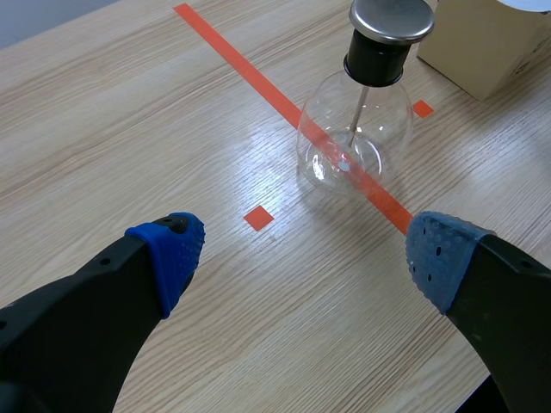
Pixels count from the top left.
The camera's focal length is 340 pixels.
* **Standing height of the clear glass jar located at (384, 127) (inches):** 4.1
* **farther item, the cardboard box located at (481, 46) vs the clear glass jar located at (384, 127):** cardboard box
